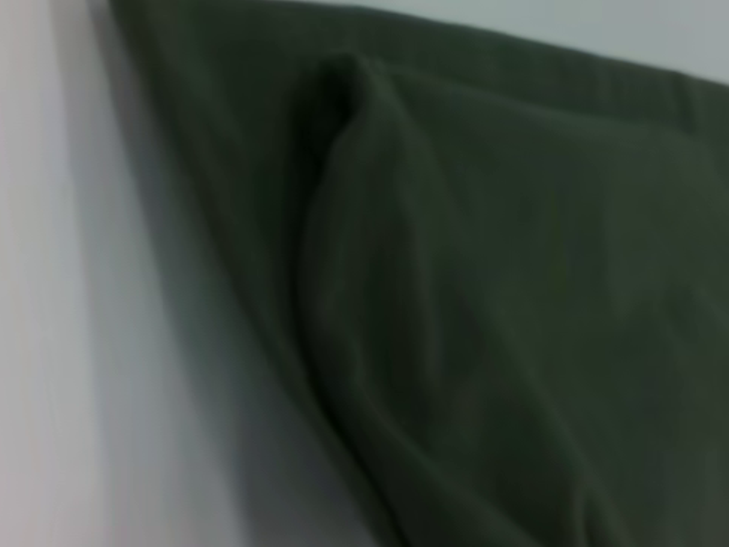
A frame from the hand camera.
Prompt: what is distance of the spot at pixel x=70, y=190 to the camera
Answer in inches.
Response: About 8.6 in.

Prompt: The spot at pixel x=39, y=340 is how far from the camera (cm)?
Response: It's 20.3 cm away.

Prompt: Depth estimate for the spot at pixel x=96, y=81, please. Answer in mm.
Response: It's about 233 mm away.

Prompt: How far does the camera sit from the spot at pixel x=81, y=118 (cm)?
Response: Depth: 22.7 cm.

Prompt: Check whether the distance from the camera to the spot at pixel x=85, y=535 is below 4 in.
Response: No

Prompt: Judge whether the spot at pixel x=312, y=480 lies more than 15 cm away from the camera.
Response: Yes

